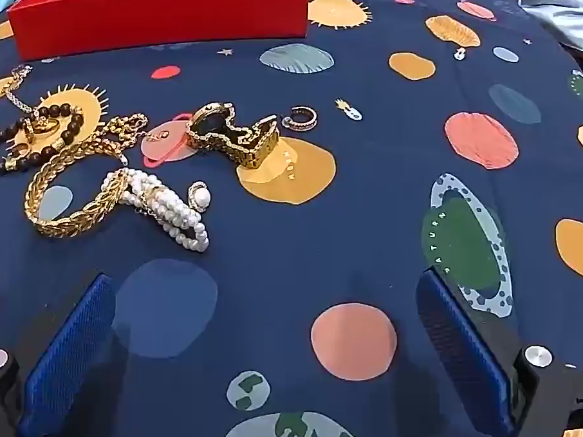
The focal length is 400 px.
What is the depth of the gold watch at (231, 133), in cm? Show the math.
Physical size ≈ 4.6 cm
Edges: (188, 122), (276, 145)
Size in pixels = √((276 - 188)² + (145 - 122)²) = 91 px
Distance = focal length × physical size / size in pixels = 400 × 4.6 / 91 = 20.2 cm
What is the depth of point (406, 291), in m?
0.142
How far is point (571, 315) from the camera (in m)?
0.125
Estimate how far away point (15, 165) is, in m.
0.194
